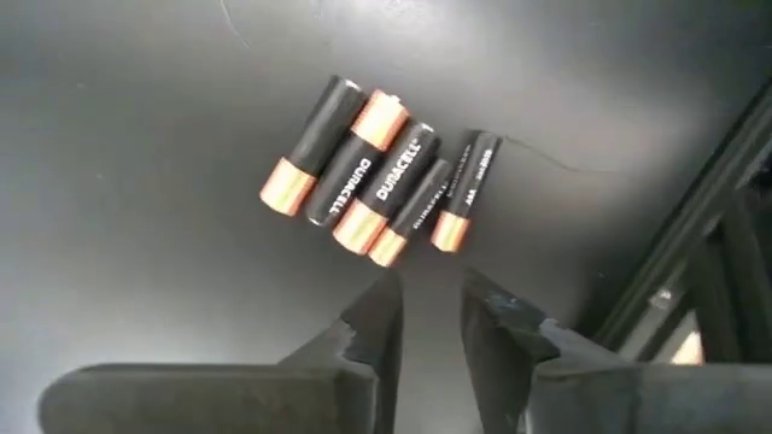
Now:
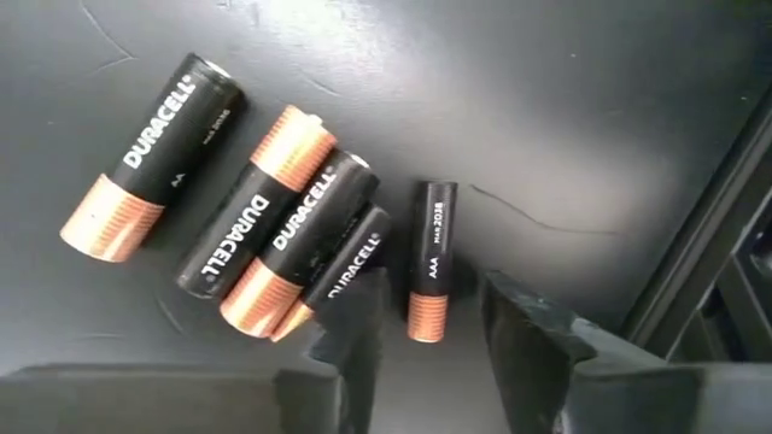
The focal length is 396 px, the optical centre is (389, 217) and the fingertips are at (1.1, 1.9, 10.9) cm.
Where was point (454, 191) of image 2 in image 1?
[498, 142]
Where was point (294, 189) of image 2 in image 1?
[382, 150]
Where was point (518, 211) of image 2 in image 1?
[545, 158]
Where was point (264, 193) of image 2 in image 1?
[367, 156]
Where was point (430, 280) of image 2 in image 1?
[464, 205]
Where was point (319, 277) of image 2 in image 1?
[399, 212]
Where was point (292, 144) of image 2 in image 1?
[380, 118]
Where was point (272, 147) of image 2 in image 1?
[366, 120]
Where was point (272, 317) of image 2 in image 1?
[367, 239]
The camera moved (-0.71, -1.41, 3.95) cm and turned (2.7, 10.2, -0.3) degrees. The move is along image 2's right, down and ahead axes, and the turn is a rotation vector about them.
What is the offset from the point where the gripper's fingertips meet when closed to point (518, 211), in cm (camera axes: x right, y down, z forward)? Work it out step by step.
Same point in image 1: (545, 158)
Lens distortion: small
With the camera's turn undone = (545, 158) rotated by (-2.7, -10.2, 0.3) degrees = (468, 180)
Shift in x = 468 - 518 = -50 px
Pixels from centre = 468 - 389 = 79 px
Depth = (focal length × move right - pixels from centre × move ahead) / shift = (396 × (-0.71) - 79 × 3.95) / (-50) = (-281.16 - 312.05) / (-50) = -593.21 / (-50) = 11.9 cm
Right of the camera = (x - centre x) × depth / focal length = (518 - 389) × 11.9 / 396 = 3.9 cm
Down from the camera = (y - centre y) × depth / focal length = (211 - 217) × 11.9 / 396 = -0.2 cm
From the fingertips = (right, down, depth) - fingertips = (3.9, -0.2, 11.9) - (1.1, 1.9, 10.9) = (2.8, -2.1, 1.0) cm
Would the fingertips close on that exact spot? no
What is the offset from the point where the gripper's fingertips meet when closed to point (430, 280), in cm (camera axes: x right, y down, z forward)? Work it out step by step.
Same point in image 1: (464, 205)
Lens distortion: small
With the camera's turn undone = (464, 205) rotated by (-2.7, -10.2, 0.3) degrees = (393, 224)
Shift in y = 224 - 280 = -56 px
Pixels from centre = 224 - 217 = 7 px
Depth = (focal length × move down - pixels from centre × move ahead) / shift = (396 × (-1.41) - 7 × 3.95) / (-56) = (-558.36 - 27.65) / (-56) = -586.01 / (-56) = 10.5 cm
Right of the camera = (x - centre x) × depth / focal length = (430 - 389) × 10.5 / 396 = 1.1 cm
Down from the camera = (y - centre y) × depth / focal length = (280 - 217) × 10.5 / 396 = 1.7 cm
From the fingertips = (right, down, depth) - fingertips = (1.1, 1.7, 10.5) - (1.1, 1.9, 10.9) = (0.0, -0.2, -0.4) cm
Would the fingertips close on that exact spot? yes
